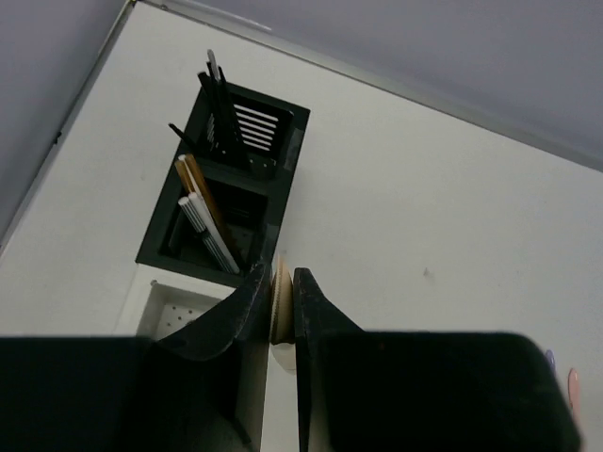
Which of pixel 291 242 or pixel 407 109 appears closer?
pixel 291 242

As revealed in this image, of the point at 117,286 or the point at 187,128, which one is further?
the point at 117,286

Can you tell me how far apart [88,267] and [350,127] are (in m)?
0.377

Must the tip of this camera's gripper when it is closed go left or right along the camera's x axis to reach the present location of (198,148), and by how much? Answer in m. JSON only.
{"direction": "left", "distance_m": 0.082}

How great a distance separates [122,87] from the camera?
467 mm

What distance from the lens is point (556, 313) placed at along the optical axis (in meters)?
0.503

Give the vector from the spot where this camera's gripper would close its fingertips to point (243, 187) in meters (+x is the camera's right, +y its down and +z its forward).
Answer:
(-0.042, -0.055, 0.174)

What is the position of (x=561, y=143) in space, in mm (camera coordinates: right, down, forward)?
(439, -147, 606)

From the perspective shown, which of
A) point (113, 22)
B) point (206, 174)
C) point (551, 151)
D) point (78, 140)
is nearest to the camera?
point (206, 174)

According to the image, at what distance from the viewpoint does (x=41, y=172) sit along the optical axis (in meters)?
0.420

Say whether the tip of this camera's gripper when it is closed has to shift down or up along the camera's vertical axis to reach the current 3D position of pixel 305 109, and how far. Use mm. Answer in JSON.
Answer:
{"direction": "up", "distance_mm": 136}

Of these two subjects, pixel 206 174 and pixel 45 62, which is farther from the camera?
pixel 45 62

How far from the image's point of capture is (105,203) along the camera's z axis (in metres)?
0.422

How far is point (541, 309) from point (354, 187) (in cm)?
30.7

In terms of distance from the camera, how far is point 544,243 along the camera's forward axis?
0.532 m

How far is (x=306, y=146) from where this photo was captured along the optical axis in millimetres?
497

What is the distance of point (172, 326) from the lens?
1.233 ft

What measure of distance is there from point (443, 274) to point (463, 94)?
0.295 meters

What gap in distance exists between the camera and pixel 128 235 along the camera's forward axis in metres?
0.417

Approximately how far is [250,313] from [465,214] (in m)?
0.494

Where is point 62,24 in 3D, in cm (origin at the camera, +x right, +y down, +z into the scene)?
(-27.4, -24.2, 42.4)

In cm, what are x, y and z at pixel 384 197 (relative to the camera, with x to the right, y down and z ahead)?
(11.8, -4.7, 50.0)

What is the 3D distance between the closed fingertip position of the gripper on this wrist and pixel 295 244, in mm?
305

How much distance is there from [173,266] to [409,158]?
372 millimetres

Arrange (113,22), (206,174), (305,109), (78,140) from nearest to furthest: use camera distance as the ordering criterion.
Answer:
(206,174) < (305,109) < (78,140) < (113,22)

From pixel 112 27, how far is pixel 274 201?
0.382 meters

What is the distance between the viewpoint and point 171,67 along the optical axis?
0.490 m
